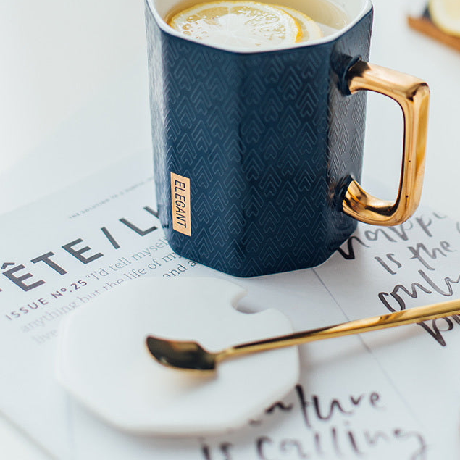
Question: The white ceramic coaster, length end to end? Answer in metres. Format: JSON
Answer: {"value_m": 0.086}

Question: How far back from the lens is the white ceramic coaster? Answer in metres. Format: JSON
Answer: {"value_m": 0.381}

